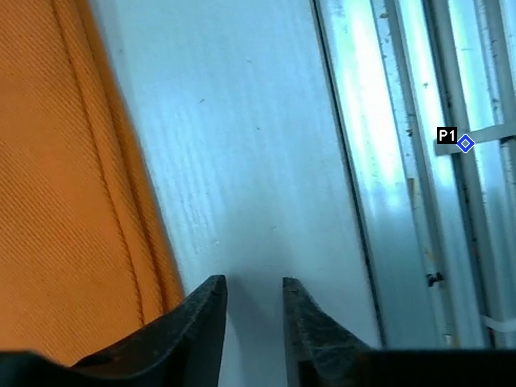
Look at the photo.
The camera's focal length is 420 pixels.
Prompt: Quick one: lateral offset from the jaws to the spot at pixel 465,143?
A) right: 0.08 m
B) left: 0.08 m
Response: A) right: 0.08 m

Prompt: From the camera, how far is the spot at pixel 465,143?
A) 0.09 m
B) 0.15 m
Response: B) 0.15 m

